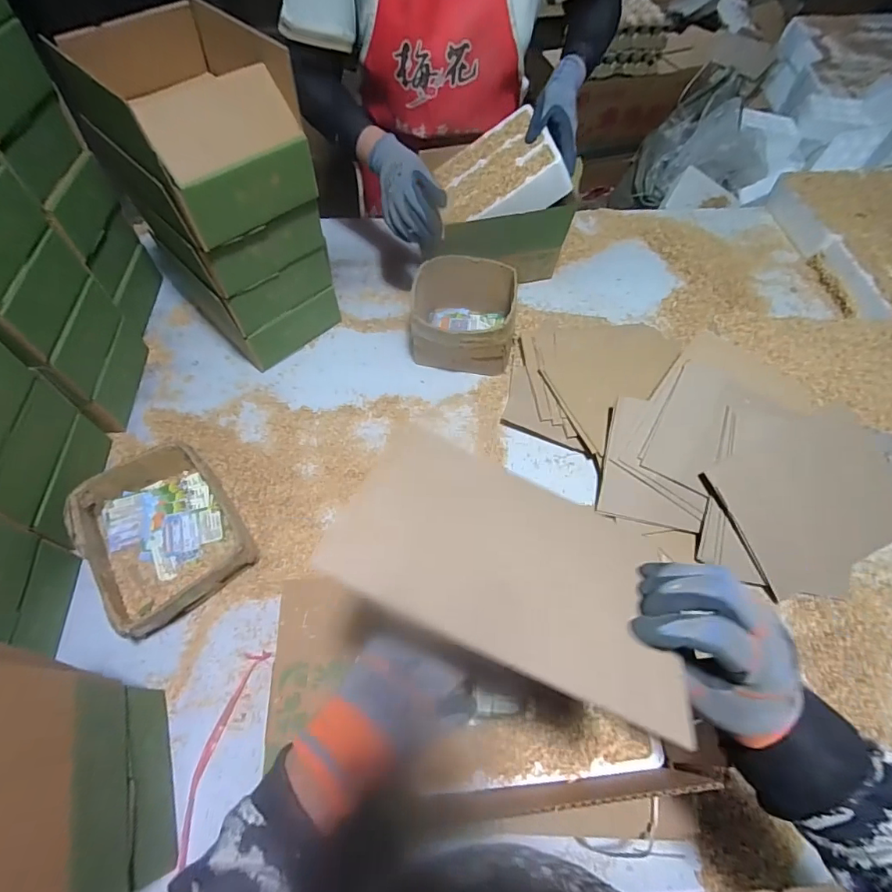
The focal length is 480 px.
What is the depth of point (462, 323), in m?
0.80
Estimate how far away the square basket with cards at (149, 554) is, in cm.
67.9
